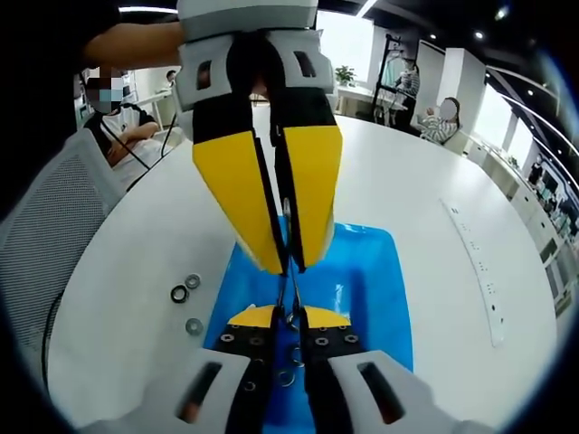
What distance separates the point at (387, 121) from the camera, in cm? Use a full sentence.
The distance between the lens and the point at (387, 121) is 178.4 centimetres.

Tell me the distance from the viewpoint to the point at (379, 135). Measure in cm. Use a full sentence.
Seen from the camera, the point at (379, 135) lies at a depth of 50.5 centimetres.

is the point at (346, 228) further away than 30 centimetres from cam
Nope.

The point at (201, 180) nearer to the lens than the point at (424, 95)?
Yep.

depth check: the point at (254, 123) beyond the point at (137, 184)?
Yep.

